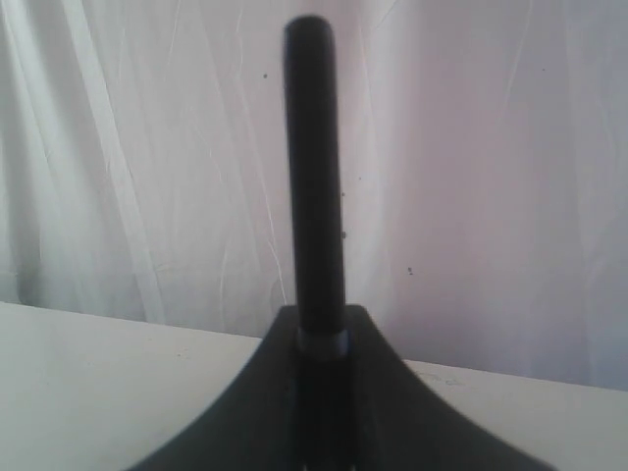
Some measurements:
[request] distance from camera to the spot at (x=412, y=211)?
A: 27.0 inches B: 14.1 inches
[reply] A
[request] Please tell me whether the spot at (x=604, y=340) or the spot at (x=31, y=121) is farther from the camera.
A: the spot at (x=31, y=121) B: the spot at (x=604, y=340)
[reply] A
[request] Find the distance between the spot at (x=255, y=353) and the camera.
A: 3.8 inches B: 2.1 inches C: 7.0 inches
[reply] A
